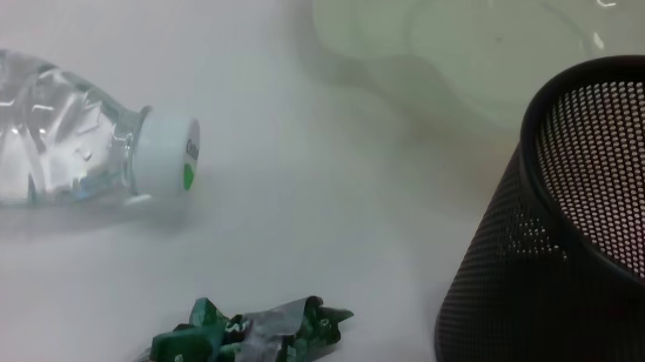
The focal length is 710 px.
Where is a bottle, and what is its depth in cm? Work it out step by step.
Position in the image: (22, 147)
Edge pixels: (39, 206), (51, 63)
Size in pixels = sqrt((51 - 39)^2 + (206 - 63)^2) = 144 px
True size ≈ 5.2 cm
Depth = focal length * true size / size in pixels = 710 * 5.2 / 144 = 25.6 cm
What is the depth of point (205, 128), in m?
0.31
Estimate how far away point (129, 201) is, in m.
0.29
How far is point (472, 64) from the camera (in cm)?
34.4
